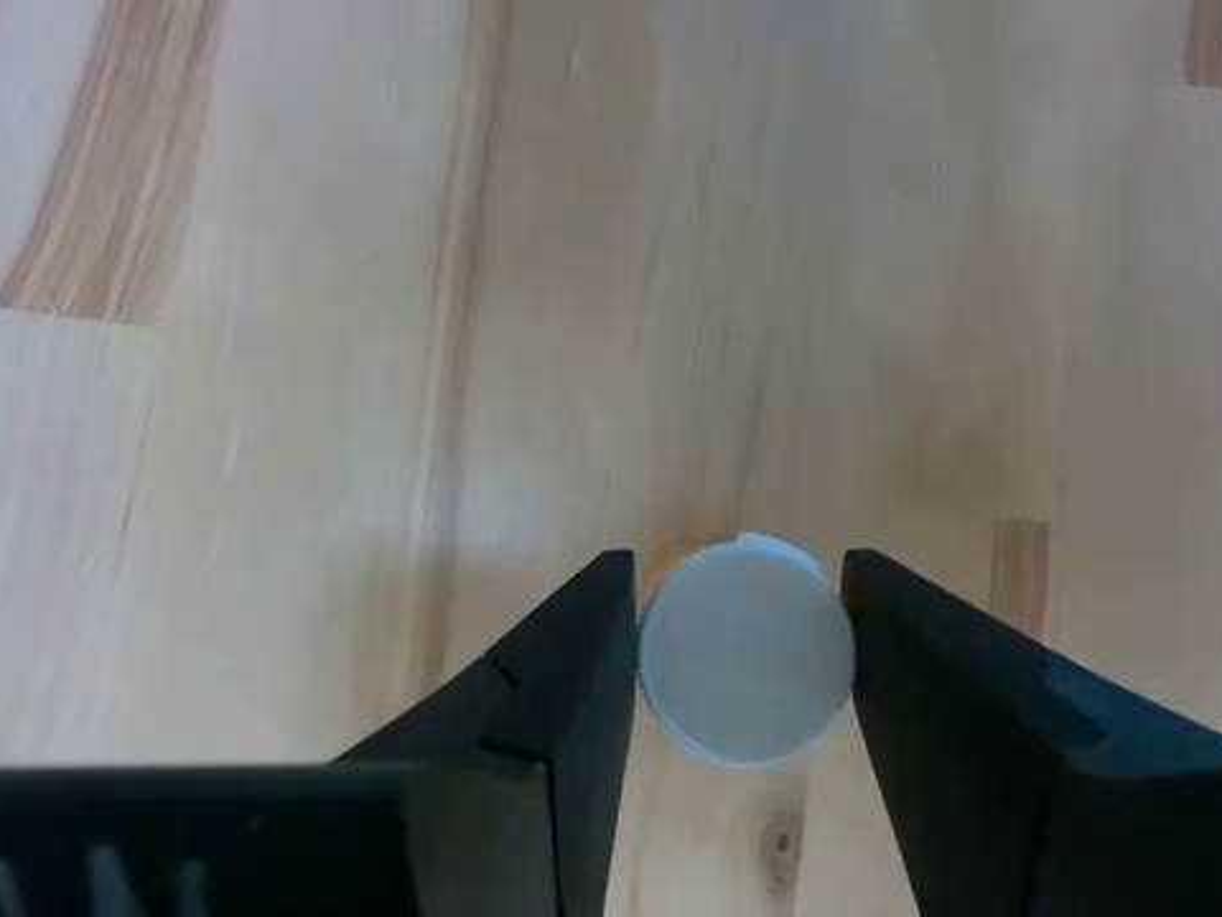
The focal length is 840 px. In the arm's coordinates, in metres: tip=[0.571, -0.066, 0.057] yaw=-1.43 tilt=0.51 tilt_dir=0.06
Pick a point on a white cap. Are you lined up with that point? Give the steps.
White cap: pixel (744, 632)
Where the gripper would land: (760, 599)
Offset right in the image ≈ -0.003 m
Offset up in the image ≈ -0.004 m
Image right, in the arm's axes = (cos(yaw), sin(yaw)) = (cos(-1.43), sin(-1.43)) = (0.140, -0.990)
Image up, in the arm's axes = (-sin(yaw), cos(yaw)) = (0.990, 0.140)
Move = offset right * image right + offset up * image up = -0.003 * (0.140, -0.990) + (-0.004) * (0.990, 0.140) = (-0.004, 0.002) m
Goal = tip + move = (0.571, -0.066) + (-0.004, 0.002) = (0.567, -0.064) m
Distance to move = sqrt((-0.004)^2 + 0.002^2) = 0.004 m
Lined up (within 0.02 m)? 0.004 < 0.02, so yes
